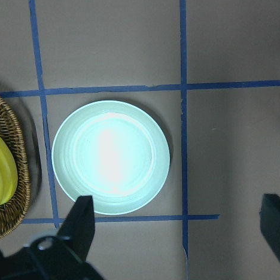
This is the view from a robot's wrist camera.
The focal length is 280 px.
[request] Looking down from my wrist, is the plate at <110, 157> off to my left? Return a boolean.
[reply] True
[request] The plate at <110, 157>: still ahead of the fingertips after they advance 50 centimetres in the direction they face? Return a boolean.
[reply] False
